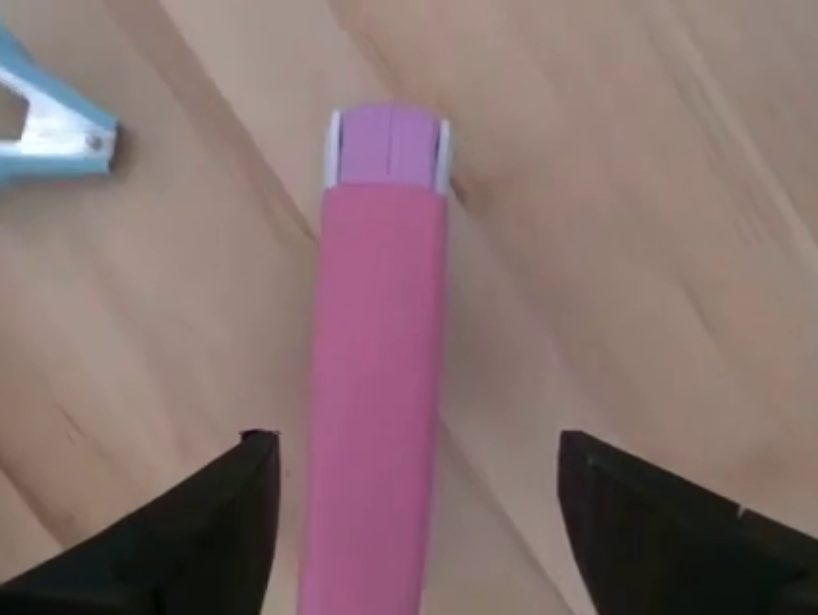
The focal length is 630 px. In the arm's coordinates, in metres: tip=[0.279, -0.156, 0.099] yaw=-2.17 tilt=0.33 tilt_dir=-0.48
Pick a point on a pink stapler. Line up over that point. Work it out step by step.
Pink stapler: at (373, 390)
Going straight down, the gripper lands at: (417, 431)
Offset right in the image ≈ -0.010 m
Offset up in the image ≈ 0.010 m
Image right, in the arm's axes = (cos(yaw), sin(yaw)) = (cos(-2.17), sin(-2.17)) = (-0.564, -0.826)
Image up, in the arm's axes = (-sin(yaw), cos(yaw)) = (0.826, -0.564)
Move = offset right · image right + offset up · image up = -0.010 · (-0.564, -0.826) + 0.010 · (0.826, -0.564) = (0.014, 0.003) m
Target = tip + move = (0.279, -0.156) + (0.014, 0.003) = (0.293, -0.153) m
Length of the move = √(0.014² + 0.003²) = 0.014 m
Lined up already (within 0.02 m)? 0.014 < 0.02, so yes
